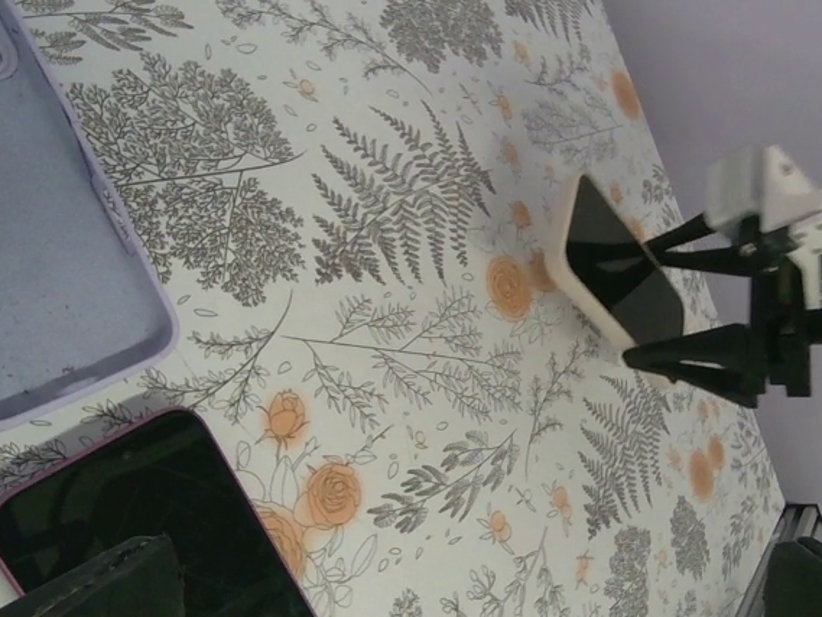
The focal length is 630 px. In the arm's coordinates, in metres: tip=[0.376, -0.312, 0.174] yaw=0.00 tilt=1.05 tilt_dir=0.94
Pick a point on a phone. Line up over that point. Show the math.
Phone: at (150, 484)
Spot straight below the gripper: (121, 569)
Error right in the picture ≈ 0.002 m
Error up in the picture ≈ 0.027 m
Picture right, in the arm's axes = (cos(yaw), sin(yaw)) = (cos(0.00), sin(0.00)) = (1.000, 0.000)
Picture up, in the arm's axes = (-sin(yaw), cos(yaw)) = (0.000, 1.000)
Move = error right · picture right + error up · picture up = 0.002 · (1.000, 0.000) + 0.027 · (0.000, 1.000) = (0.002, 0.027) m
Target = tip + move = (0.376, -0.312) + (0.002, 0.027) = (0.378, -0.285) m
Distance to move = √(0.002² + 0.027²) = 0.027 m
Lined up before the move (within 0.02 m)? 0.027 ≥ 0.02, so no
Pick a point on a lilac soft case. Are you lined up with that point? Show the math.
Lilac soft case: at (6, 288)
Spot straight below the gripper: (121, 569)
Error right in the picture ≈ -0.049 m
Error up in the picture ≈ 0.085 m
Picture right, in the arm's axes = (cos(yaw), sin(yaw)) = (cos(0.00), sin(0.00)) = (1.000, 0.000)
Picture up, in the arm's axes = (-sin(yaw), cos(yaw)) = (0.000, 1.000)
Move = error right · picture right + error up · picture up = -0.049 · (1.000, 0.000) + 0.085 · (0.000, 1.000) = (-0.049, 0.085) m
Target = tip + move = (0.376, -0.312) + (-0.049, 0.085) = (0.327, -0.227) m
Distance to move = √((-0.049)² + 0.085²) = 0.098 m
Lined up (within 0.02 m)? 0.098 ≥ 0.02, so no
